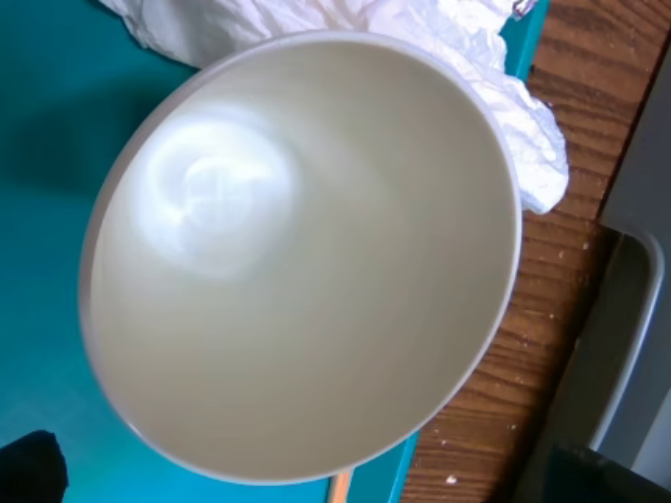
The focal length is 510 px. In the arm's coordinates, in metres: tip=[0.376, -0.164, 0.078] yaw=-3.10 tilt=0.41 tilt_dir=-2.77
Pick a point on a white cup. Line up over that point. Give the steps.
White cup: at (304, 267)
Where the gripper would land: (300, 460)
Gap right in the picture ≈ 0.018 m
Gap up in the picture ≈ 0.023 m
Picture right, in the arm's axes = (cos(yaw), sin(yaw)) = (cos(-3.10), sin(-3.10)) = (-0.999, -0.042)
Picture up, in the arm's axes = (-sin(yaw), cos(yaw)) = (0.042, -0.999)
Move = gap right × picture right + gap up × picture up = 0.018 × (-0.999, -0.042) + 0.023 × (0.042, -0.999) = (-0.017, -0.024) m
Goal = tip + move = (0.376, -0.164) + (-0.017, -0.024) = (0.359, -0.188) m
Length of the move = √((-0.017)² + (-0.024)²) = 0.029 m
Lined up before the move (within 0.02 m)? 0.029 ≥ 0.02, so no
